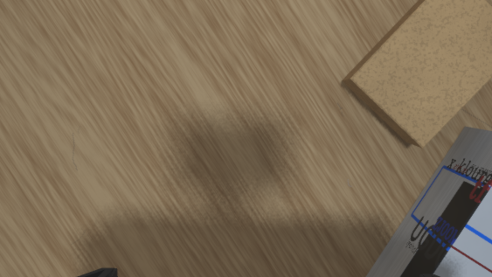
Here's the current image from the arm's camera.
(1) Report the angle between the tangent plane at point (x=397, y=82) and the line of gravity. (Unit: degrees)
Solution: 90
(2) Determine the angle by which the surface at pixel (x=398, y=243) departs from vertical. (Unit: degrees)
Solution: 0
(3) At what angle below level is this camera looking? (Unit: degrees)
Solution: 83
